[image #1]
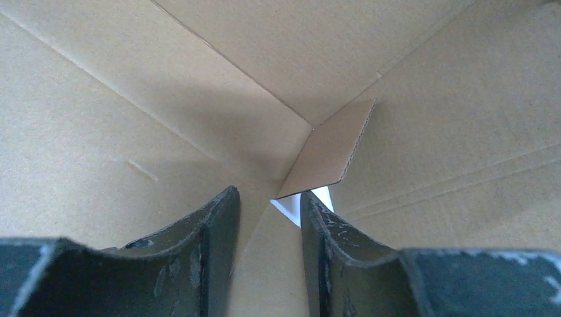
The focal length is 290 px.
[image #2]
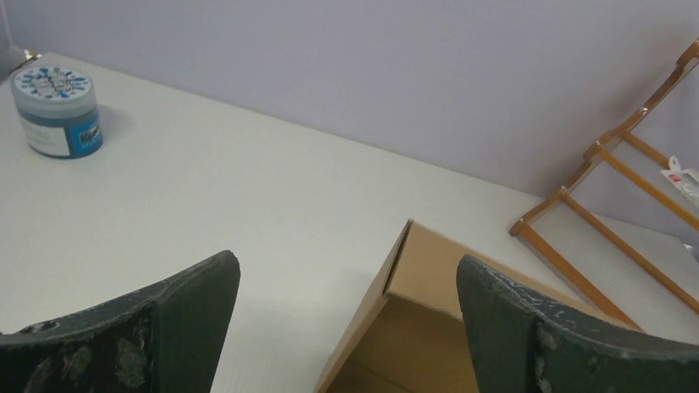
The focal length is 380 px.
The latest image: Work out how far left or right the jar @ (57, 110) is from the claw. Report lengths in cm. left 28.6
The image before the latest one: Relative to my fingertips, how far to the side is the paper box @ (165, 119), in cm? left 7.9
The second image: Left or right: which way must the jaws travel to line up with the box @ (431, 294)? right
